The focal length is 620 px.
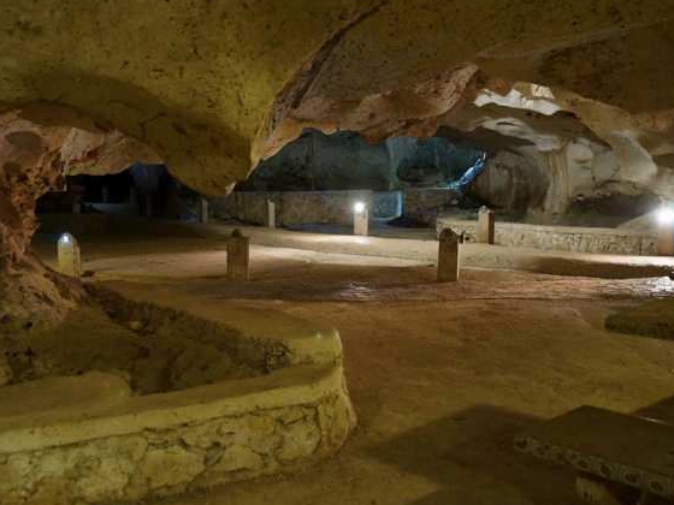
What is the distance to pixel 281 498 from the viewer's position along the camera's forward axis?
3.21 metres

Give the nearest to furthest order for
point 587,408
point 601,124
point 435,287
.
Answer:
point 587,408, point 435,287, point 601,124

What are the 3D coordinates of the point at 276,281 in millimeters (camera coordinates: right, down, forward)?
(-980, 479, 9991)

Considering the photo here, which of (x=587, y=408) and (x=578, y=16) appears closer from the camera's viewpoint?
(x=587, y=408)

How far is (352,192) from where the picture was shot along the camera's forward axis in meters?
22.2

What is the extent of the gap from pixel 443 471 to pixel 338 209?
61.8ft

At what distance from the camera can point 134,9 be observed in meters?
3.93

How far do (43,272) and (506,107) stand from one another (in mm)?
12808

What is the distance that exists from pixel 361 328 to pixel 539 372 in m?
2.00

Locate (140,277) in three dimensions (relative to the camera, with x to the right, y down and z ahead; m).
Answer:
(-3.45, 0.44, 10.87)

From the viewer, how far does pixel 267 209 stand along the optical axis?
20.7 metres

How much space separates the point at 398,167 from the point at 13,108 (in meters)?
24.2

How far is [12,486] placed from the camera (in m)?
2.93

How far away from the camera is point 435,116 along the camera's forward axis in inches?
403

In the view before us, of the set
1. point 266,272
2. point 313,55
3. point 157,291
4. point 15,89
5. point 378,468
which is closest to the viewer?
point 378,468

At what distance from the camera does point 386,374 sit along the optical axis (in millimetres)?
5188

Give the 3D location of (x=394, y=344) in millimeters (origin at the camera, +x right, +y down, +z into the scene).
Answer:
(562, 905, 6050)

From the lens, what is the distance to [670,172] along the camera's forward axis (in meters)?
14.1

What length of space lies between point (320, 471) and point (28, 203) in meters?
4.96

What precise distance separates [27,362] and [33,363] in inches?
1.7

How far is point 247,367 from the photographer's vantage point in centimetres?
426

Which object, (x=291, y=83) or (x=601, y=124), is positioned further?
(x=601, y=124)

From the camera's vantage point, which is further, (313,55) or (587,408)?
(313,55)
